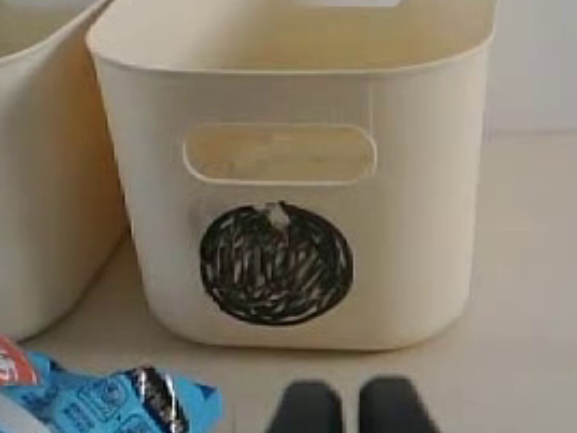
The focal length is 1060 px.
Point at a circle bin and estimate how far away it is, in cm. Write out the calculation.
Pixel: (347, 104)
Edges: (113, 136), (481, 136)
Span in the image = 481 − 113 = 368 px
Physical span ≈ 15.7 cm
Distance from the camera = focal length × physical span ÷ span in the image = 1060 × 15.7 ÷ 368 = 45.2 cm
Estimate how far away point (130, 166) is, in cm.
45.5
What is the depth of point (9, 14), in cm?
66.5
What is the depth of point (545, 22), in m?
0.660
